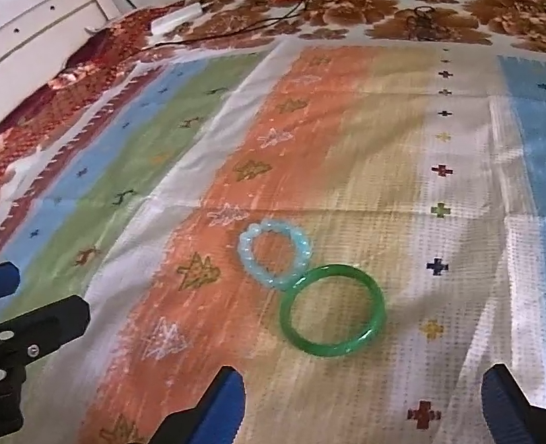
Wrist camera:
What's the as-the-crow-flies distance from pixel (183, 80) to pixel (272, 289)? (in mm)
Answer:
506 millimetres
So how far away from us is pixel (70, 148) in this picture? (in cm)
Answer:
60.5 centimetres
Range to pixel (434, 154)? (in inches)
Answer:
14.6 inches
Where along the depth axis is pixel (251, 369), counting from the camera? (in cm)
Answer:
25.5 centimetres
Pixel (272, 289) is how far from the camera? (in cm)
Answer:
30.0 centimetres
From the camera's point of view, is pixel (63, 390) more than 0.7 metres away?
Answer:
no
